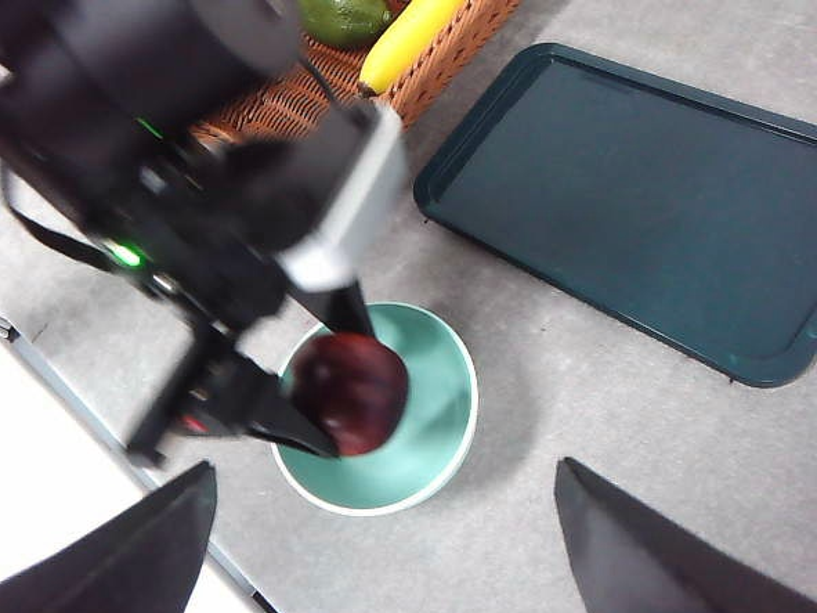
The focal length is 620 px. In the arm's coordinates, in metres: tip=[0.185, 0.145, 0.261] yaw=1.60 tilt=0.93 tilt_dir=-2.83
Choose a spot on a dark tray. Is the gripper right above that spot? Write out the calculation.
Dark tray: at (651, 194)
Going straight down, the gripper lands at: (544, 603)
Error right in the picture ≈ 0.094 m
Error up in the picture ≈ 0.232 m
Picture right, in the arm's axes = (cos(yaw), sin(yaw)) = (cos(1.60), sin(1.60)) = (-0.029, 1.000)
Picture up, in the arm's axes = (-sin(yaw), cos(yaw)) = (-1.000, -0.029)
Move = error right × picture right + error up × picture up = 0.094 × (-0.029, 1.000) + 0.232 × (-1.000, -0.029) = (-0.235, 0.087) m
Target = tip + move = (0.185, 0.145) + (-0.235, 0.087) = (-0.050, 0.232) m
Length of the move = √((-0.235)² + 0.087²) = 0.251 m
Lined up (within 0.02 m)? 0.251 ≥ 0.02, so no
